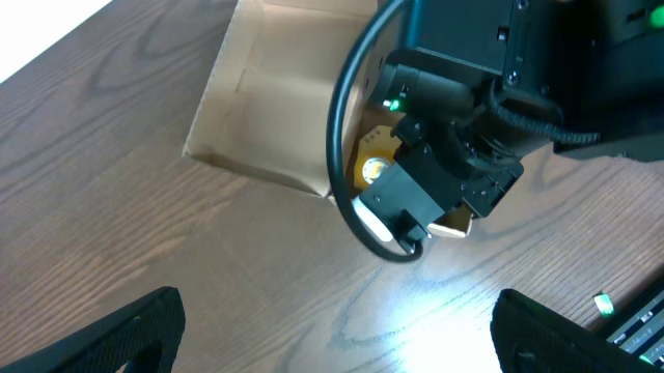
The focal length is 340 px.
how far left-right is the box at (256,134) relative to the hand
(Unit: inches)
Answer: 4.0 inches to the left
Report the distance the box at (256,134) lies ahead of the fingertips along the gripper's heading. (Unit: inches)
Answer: 13.9 inches
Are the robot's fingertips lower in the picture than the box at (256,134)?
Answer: yes
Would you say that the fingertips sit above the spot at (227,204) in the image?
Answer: no
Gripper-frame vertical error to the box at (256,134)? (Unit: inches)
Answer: 2.3 inches down
